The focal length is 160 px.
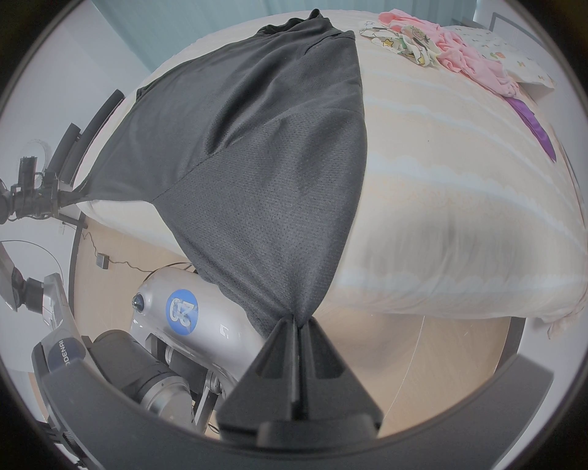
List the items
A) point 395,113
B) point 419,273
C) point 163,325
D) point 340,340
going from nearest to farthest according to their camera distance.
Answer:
point 419,273 → point 395,113 → point 163,325 → point 340,340

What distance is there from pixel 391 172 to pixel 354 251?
56 millimetres

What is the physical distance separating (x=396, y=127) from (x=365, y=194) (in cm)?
7.1

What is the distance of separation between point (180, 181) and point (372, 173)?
150mm

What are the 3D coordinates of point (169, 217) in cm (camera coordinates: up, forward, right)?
(1.6, 11.8, -10.9)

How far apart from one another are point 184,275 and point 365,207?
37.3 centimetres

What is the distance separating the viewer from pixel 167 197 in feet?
0.39

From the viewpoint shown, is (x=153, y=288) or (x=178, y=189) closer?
(x=178, y=189)

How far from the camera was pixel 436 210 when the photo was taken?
77 millimetres

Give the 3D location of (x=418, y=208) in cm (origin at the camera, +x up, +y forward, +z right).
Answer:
(1.6, 7.9, 7.5)

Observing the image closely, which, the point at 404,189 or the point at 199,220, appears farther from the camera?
the point at 199,220

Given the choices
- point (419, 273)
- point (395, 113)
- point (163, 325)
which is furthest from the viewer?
point (163, 325)

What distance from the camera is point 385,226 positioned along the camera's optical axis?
3.18 inches

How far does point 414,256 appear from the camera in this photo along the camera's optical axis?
0.07m

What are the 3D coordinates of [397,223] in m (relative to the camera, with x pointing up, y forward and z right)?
(0.007, 0.080, 0.059)

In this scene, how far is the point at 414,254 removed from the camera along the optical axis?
75mm

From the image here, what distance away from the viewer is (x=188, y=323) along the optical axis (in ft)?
0.84

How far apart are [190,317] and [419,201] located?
1.252 ft

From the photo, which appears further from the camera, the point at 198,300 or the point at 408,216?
the point at 198,300

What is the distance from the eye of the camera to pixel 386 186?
0.09 meters

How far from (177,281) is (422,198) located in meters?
0.42

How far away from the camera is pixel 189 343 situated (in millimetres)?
248

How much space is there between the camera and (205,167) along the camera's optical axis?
110 mm
